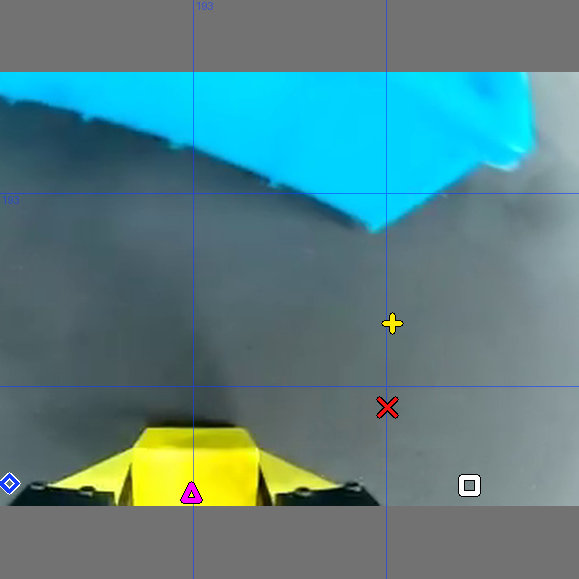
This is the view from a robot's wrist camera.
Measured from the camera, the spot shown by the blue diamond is 8.9 centimeters away.
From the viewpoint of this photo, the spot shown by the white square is 13.5 centimeters away.
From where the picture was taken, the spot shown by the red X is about 12.9 centimeters away.
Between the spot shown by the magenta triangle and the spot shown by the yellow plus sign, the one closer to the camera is the spot shown by the magenta triangle.
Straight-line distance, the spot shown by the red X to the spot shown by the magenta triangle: 7.4 centimeters.
